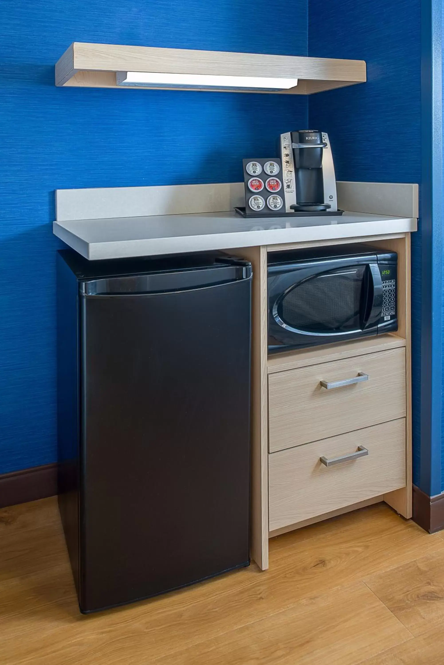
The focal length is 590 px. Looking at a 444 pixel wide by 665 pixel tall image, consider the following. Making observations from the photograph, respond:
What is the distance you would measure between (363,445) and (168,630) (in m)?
0.78

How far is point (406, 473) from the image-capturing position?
6.24 ft

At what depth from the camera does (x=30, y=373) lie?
2.00 meters

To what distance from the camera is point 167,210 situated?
207 centimetres

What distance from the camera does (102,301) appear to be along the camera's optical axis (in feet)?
4.47

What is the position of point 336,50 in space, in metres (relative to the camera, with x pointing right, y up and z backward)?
(0.40, 0.99, -2.05)

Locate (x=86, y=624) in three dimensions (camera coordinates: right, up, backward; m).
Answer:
(-0.35, -0.74, -1.50)

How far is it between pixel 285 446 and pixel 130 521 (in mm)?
480

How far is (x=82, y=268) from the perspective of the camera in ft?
5.04

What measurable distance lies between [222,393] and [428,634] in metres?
0.78

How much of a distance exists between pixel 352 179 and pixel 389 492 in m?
1.09

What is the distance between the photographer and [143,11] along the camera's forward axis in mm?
1928

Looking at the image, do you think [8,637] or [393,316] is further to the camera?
[393,316]

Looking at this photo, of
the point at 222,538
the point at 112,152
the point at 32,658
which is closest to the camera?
the point at 32,658

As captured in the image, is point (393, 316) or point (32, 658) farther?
point (393, 316)

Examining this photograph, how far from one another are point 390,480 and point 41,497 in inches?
47.5

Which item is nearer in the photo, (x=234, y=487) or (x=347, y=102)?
(x=234, y=487)

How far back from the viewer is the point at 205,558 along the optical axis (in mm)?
1628

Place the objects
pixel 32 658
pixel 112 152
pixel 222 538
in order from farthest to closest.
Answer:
1. pixel 112 152
2. pixel 222 538
3. pixel 32 658

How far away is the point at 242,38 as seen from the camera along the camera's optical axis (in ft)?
6.86

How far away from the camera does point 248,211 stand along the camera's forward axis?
187cm

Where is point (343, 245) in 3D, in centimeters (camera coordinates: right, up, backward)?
(40, 29, -193)

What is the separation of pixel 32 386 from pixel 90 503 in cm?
69
